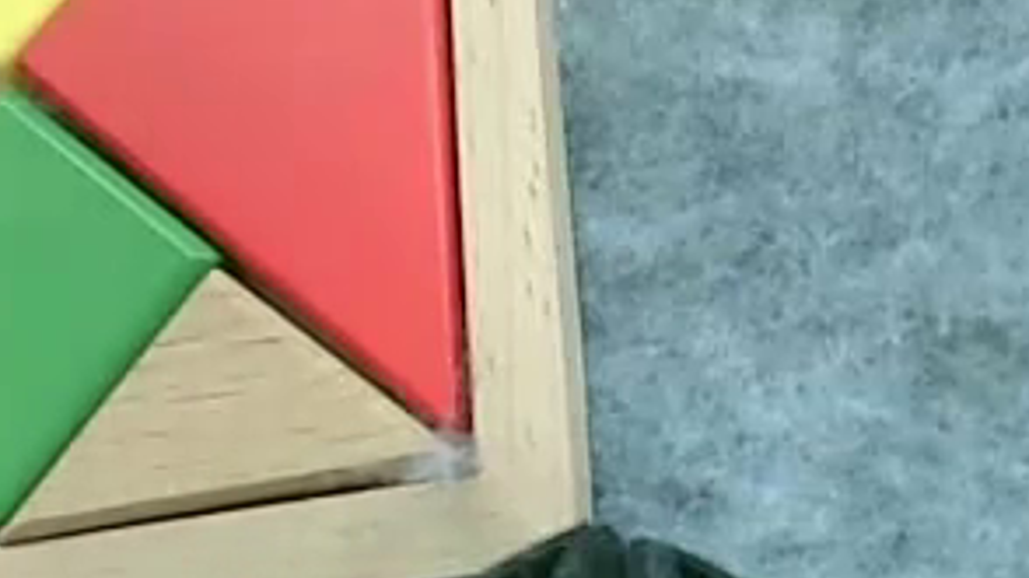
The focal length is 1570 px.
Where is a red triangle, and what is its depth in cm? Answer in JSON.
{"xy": [253, 47], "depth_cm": 16.4}
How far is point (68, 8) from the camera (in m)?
0.169
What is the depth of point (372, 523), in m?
0.147
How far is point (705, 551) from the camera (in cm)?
14.8
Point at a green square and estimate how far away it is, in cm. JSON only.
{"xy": [22, 274], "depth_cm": 16.1}
